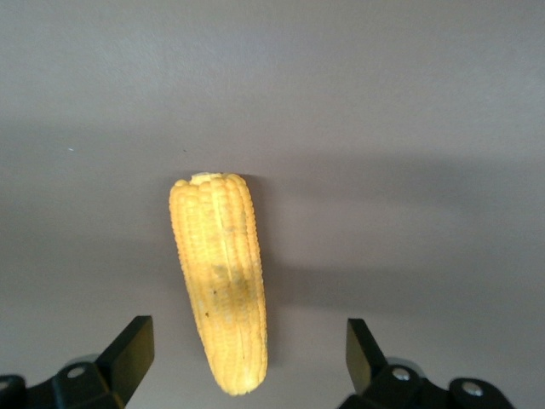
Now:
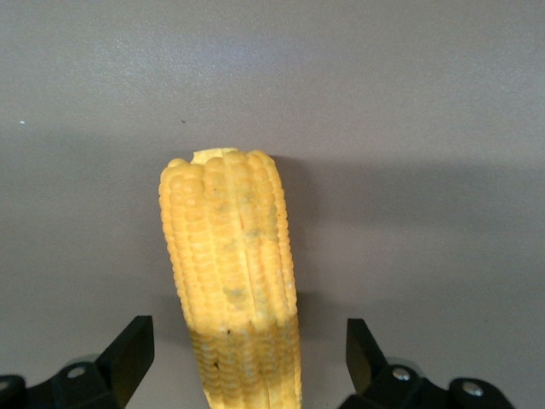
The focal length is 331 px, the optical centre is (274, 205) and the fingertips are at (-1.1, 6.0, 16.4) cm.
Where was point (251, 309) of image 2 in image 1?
[229, 278]
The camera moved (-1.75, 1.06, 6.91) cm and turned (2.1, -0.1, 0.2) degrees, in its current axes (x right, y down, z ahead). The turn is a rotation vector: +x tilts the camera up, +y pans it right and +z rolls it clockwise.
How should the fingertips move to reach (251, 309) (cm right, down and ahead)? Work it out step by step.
In image 1: (229, 278)
Lens distortion: small
With the camera's turn undone = (229, 278) rotated by (-2.1, 0.1, -0.2) degrees = (229, 291)
Shift in x = 229 - 251 = -22 px
Pixels from centre = 229 - 274 = -45 px
Depth = (focal length * move right - pixels from centre * move ahead) / shift = (331 * (-1.75) - (-45) * 6.91) / (-22) = (-579.25 - (-310.95)) / (-22) = -268.3 / (-22) = 12.2 cm
Right of the camera = (x - centre x) * depth / focal length = (251 - 274) * 12.2 / 331 = -0.8 cm
Down from the camera = (y - centre y) * depth / focal length = (309 - 205) * 12.2 / 331 = 3.8 cm
Offset = (right, down, depth) - fingertips = (-0.8, 3.8, 12.2) - (-1.1, 6.0, 16.4) = (0.3, -2.2, -4.2) cm
Would the fingertips close on that exact spot? no
